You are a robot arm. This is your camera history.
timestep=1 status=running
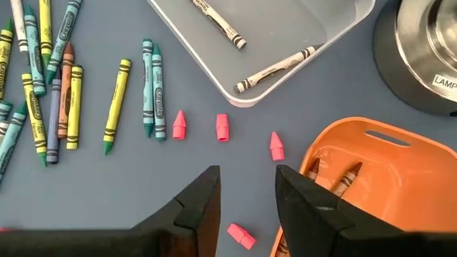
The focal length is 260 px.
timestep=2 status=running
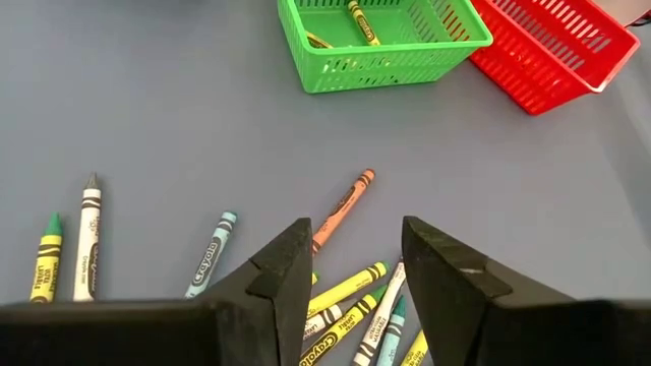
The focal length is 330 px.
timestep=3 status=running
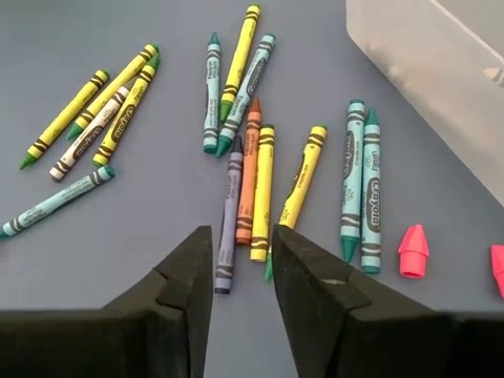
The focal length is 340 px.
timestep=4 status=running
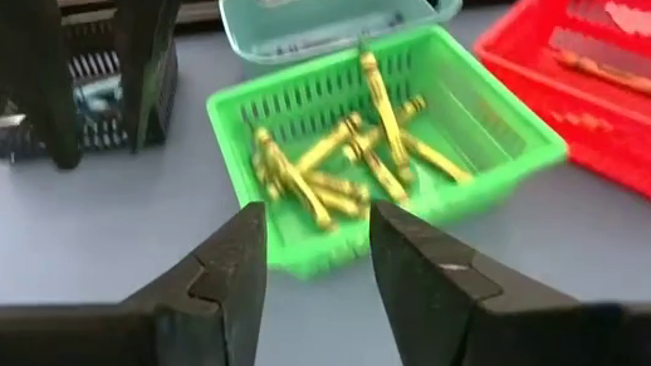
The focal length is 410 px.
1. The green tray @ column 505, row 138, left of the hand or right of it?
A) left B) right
B) right
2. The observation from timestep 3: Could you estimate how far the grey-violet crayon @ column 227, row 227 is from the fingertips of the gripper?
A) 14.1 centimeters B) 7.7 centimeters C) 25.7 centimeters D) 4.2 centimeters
B) 7.7 centimeters
